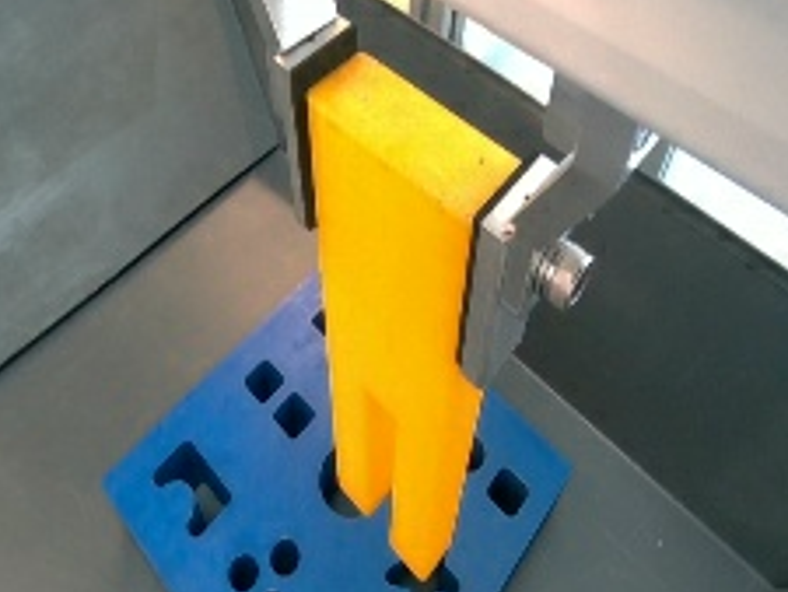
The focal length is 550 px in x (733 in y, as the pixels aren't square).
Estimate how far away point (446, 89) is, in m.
0.448
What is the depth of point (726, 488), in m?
0.391
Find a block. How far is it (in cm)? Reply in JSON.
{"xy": [397, 324], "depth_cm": 14.7}
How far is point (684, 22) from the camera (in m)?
0.062
